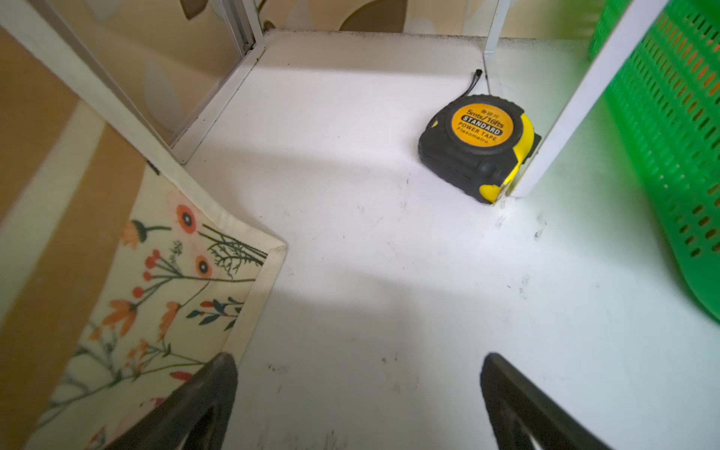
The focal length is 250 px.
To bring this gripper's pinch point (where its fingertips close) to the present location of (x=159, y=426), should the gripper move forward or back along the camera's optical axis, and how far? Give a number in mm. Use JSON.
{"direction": "back", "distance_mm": 33}

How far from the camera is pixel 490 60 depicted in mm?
287

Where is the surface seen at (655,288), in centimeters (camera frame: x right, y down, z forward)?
(17.9, 3.6, 15.2)

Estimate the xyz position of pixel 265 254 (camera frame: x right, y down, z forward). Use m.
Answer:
(-0.065, 0.019, 0.174)

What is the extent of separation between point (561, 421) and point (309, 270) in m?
0.14

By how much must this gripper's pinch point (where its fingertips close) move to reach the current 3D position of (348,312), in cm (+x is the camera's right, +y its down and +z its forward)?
(-0.6, 0.0, 6.2)

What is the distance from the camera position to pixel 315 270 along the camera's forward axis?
6.74 inches

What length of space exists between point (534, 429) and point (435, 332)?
3.21 inches

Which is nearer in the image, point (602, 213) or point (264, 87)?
point (602, 213)

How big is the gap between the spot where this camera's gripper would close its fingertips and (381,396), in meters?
0.05

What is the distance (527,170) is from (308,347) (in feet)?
0.58

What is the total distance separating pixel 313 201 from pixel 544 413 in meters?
0.17

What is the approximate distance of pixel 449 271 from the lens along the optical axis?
165mm

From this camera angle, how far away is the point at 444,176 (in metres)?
0.20

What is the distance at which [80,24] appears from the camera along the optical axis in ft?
0.61

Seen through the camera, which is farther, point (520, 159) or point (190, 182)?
point (520, 159)

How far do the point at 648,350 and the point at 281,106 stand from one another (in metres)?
0.33

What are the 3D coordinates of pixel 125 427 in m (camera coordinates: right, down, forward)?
(-0.101, 0.082, 0.108)

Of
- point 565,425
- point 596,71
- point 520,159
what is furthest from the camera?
point 520,159

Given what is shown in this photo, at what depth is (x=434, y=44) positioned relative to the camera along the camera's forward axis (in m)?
0.33

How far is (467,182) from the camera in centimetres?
18.4

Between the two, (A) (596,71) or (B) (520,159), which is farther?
(B) (520,159)

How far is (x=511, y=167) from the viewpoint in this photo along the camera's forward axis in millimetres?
166

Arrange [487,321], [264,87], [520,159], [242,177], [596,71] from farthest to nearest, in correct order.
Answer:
1. [264,87]
2. [242,177]
3. [520,159]
4. [487,321]
5. [596,71]

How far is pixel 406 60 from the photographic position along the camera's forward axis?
1.024ft

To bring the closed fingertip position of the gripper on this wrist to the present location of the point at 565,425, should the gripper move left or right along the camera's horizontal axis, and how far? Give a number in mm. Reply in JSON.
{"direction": "right", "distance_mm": 51}

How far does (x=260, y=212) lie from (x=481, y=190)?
0.17 m
